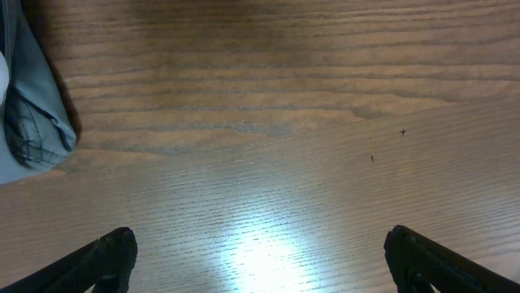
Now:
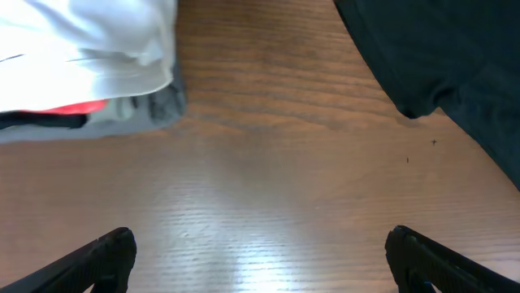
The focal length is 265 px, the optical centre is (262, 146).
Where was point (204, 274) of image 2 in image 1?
out of view
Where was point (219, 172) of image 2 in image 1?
[139, 208]
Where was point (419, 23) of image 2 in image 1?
out of view
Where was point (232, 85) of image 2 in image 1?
[135, 101]
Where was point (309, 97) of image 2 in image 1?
[237, 100]
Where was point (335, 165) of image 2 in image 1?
[283, 178]
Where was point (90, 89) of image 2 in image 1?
out of view
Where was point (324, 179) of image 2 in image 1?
[271, 196]
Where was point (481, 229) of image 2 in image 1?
[471, 223]
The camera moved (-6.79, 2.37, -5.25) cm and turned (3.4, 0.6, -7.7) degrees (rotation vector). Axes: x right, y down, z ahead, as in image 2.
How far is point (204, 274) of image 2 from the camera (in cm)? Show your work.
Match in image 1: out of view, so can't triangulate
Depth: about 27.1 cm
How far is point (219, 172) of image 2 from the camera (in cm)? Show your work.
Match in image 1: (139, 208)
Lens distortion: small
With the camera's turn undone = (139, 208) rotated by (-3.4, -0.6, 7.7) degrees = (125, 207)
Disparity in x = 125 - 219 = -94 px
Pixels from centre = 125 - 262 = -137 px
Depth = (focal length * move right - pixels from centre * move ahead) / disparity = (265 * (-6.79) - (-137) * (-5.25)) / (-94) = (-1799.35 - 719.25) / (-94) = -2518.6 / (-94) = 26.8 cm
